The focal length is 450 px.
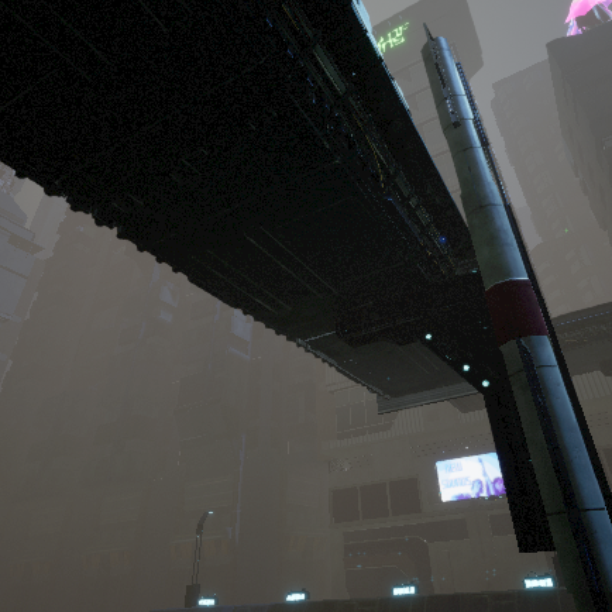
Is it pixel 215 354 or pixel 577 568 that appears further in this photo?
pixel 215 354

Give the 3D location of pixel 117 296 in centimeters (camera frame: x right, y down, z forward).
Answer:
(-2736, -172, 6980)

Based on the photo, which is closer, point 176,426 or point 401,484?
point 401,484

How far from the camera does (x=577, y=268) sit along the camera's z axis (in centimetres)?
7209

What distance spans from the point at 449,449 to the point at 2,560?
178 feet

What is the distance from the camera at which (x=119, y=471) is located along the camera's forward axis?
162 ft

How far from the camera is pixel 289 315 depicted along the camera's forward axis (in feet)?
35.2

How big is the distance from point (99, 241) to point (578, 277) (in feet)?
274

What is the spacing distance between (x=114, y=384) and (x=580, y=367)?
4961 cm

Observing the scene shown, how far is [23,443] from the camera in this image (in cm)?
6586

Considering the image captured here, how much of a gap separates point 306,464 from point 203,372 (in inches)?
555

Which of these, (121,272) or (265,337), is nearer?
(265,337)

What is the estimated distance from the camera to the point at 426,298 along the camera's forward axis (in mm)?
9421

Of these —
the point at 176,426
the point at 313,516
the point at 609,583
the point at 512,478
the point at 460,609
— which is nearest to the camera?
the point at 609,583

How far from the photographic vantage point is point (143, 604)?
149ft

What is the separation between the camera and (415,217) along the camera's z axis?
26.9ft

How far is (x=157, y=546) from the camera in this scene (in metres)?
47.3

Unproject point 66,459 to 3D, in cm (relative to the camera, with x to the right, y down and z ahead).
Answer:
(-2748, 1747, 5765)

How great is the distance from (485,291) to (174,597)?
4654 centimetres

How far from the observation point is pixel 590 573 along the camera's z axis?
5.46 metres

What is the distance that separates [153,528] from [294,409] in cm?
1778

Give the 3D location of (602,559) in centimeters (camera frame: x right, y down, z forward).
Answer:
(376, 317, 565)

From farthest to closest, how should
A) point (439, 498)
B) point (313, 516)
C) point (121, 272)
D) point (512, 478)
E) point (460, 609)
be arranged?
point (121, 272) → point (313, 516) → point (439, 498) → point (460, 609) → point (512, 478)
